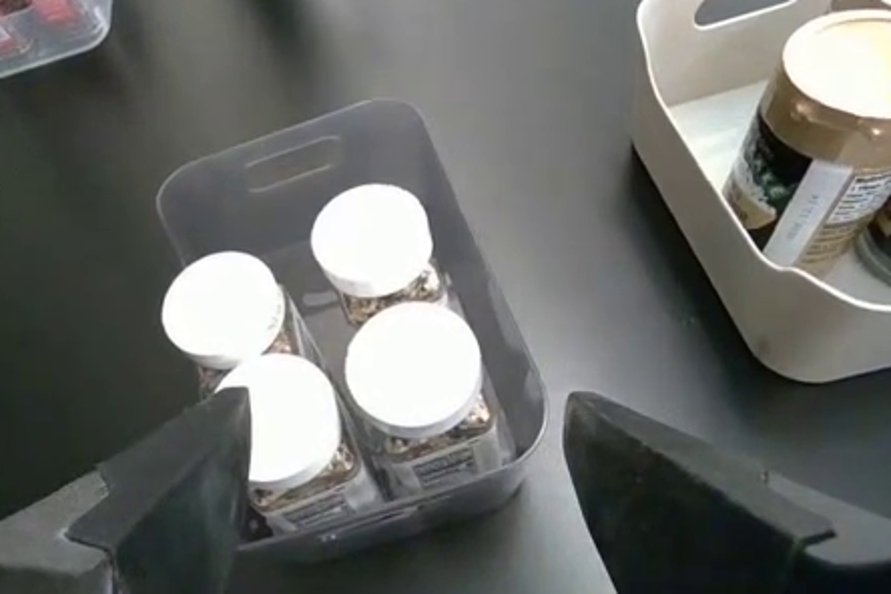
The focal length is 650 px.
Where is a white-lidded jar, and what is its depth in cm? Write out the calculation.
Position in the image: (370, 233)
Opposite edges: (320, 266), (431, 236)
Size in the image = sqrt((431 - 320)^2 + (266 - 236)^2) = 115 px
Real size: about 4.2 cm
Depth = focal length * real size / size in the image = 650 * 4.2 / 115 = 23.7 cm
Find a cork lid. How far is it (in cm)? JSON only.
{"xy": [877, 63], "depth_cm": 23.6}
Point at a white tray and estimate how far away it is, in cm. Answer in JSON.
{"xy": [829, 330], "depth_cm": 25.0}
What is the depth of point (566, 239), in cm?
35.5
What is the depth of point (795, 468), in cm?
27.1
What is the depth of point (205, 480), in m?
0.09
